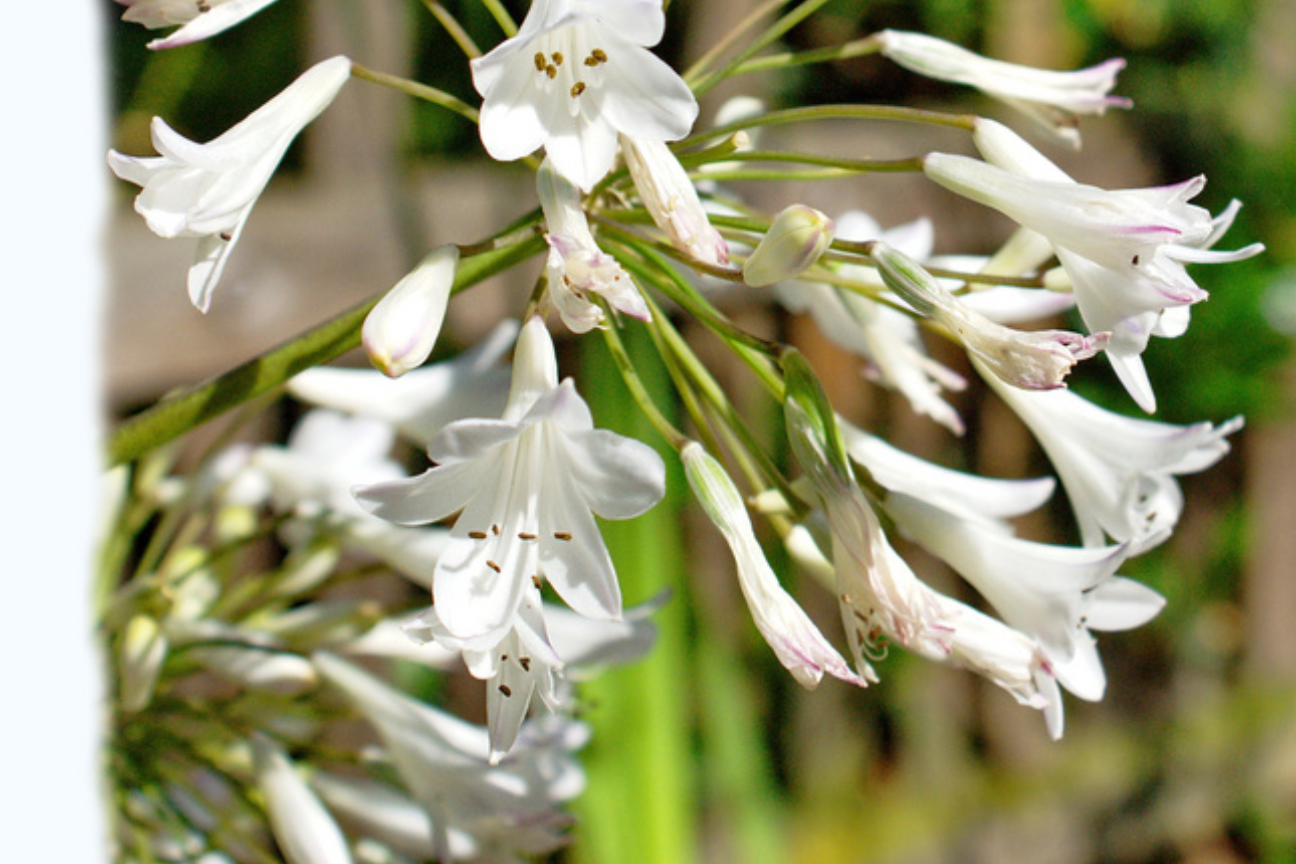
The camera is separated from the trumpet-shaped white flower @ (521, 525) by twenty-nine centimetres.
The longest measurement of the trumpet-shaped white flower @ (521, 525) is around six centimetres.
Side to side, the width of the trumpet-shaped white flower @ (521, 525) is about four centimetres.
